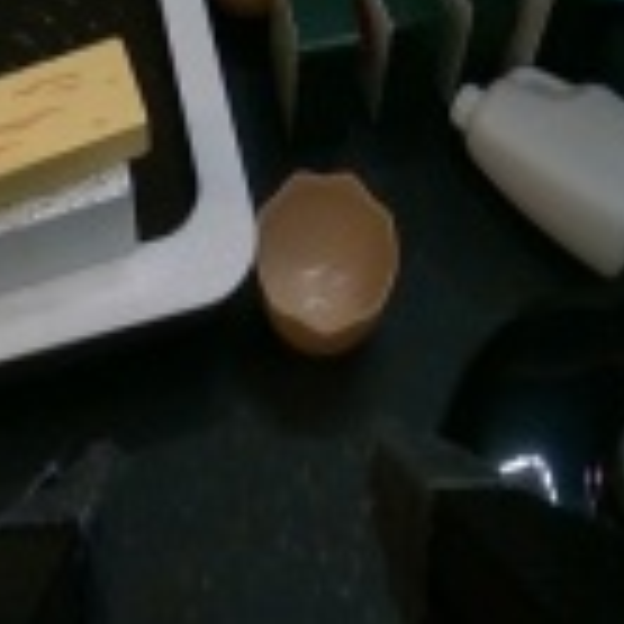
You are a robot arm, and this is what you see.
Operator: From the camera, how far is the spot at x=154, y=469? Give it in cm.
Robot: 26.3 centimeters
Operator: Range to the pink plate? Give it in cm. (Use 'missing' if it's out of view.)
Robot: missing
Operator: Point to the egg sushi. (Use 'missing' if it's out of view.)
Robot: x=19, y=160
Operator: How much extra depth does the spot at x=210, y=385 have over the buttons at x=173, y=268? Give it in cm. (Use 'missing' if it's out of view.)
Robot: missing
